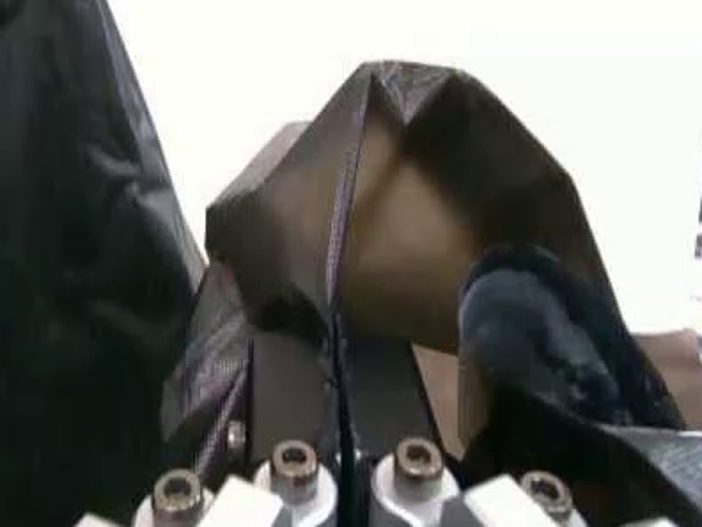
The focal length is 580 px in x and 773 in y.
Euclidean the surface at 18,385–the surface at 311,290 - 14 cm
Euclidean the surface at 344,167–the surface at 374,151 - 1 cm
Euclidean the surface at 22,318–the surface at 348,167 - 14 cm
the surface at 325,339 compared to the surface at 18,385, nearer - the surface at 325,339
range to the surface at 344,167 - 13 cm
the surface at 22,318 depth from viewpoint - 19 cm
